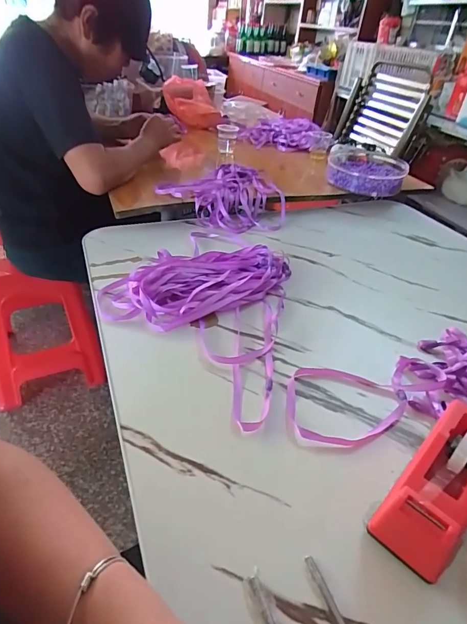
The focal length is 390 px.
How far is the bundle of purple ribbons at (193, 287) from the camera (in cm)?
63.6
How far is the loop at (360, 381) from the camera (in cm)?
45.6
